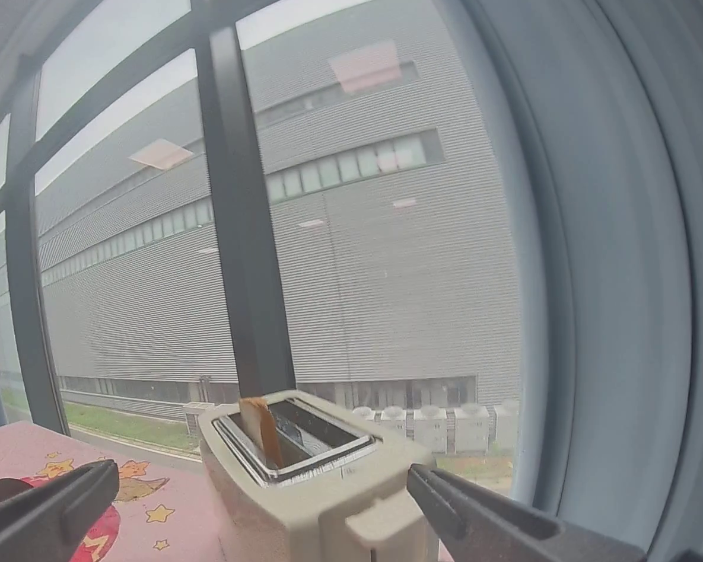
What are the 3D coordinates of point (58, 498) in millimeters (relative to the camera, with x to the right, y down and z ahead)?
(-68, 53, 40)

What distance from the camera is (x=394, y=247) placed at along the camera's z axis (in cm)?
68.4

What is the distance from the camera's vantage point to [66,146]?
39.97 inches

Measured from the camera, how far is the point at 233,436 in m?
0.22

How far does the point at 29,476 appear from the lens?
0.920ft

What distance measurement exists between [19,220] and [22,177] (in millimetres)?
272

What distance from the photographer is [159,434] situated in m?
0.92

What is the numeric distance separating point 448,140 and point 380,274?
32.4cm

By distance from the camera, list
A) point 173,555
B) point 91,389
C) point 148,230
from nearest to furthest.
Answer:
point 173,555
point 148,230
point 91,389

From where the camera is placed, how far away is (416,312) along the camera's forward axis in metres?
0.68

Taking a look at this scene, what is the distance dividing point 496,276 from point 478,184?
7.37 inches

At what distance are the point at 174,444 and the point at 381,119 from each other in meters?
1.23

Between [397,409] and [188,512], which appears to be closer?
[188,512]

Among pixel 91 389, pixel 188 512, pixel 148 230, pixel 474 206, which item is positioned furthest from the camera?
pixel 91 389

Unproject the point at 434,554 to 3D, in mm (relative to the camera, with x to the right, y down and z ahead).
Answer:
(72, 186, 171)

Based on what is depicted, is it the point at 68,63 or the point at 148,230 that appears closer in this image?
the point at 148,230

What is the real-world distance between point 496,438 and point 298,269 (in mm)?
607

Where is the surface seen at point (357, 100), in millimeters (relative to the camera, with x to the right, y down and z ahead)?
(32, -424, 692)

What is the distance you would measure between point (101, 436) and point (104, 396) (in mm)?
258

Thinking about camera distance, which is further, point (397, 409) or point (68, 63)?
point (68, 63)

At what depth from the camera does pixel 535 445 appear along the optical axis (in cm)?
42.5

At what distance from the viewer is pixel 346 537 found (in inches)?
5.08

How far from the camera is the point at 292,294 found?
0.73 m
